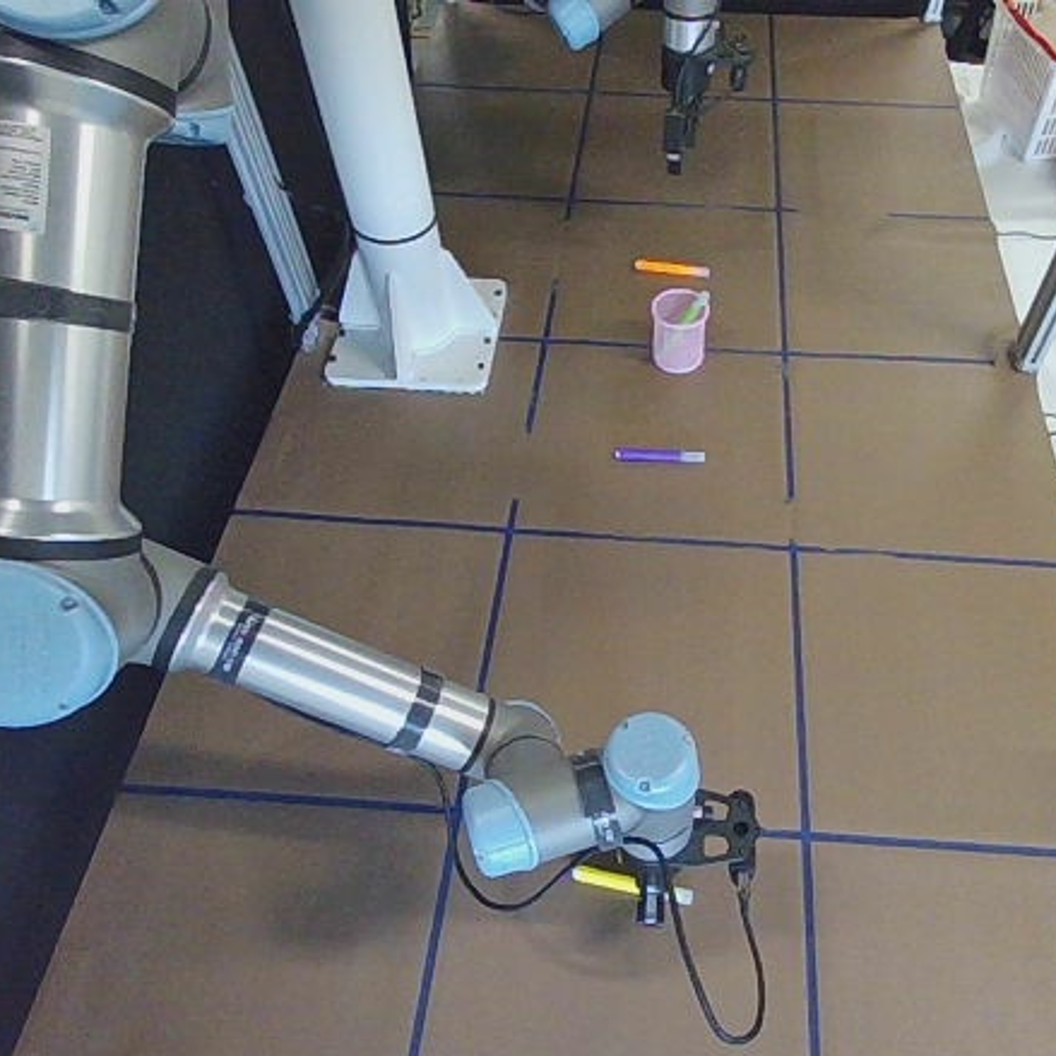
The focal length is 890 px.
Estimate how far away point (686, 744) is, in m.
0.711
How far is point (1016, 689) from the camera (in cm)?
111.4
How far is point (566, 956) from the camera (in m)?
0.934
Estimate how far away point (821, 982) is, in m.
0.919
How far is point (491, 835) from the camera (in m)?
0.695
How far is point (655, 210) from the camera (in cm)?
169.5
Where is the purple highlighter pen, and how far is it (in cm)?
(643, 455), 133.1 cm
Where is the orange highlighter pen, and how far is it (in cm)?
(653, 265), 158.7 cm
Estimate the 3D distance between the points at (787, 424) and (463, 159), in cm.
93.0
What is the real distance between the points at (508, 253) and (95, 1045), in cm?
131.5
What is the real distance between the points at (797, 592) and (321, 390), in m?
0.808
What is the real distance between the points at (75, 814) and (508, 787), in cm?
73.2
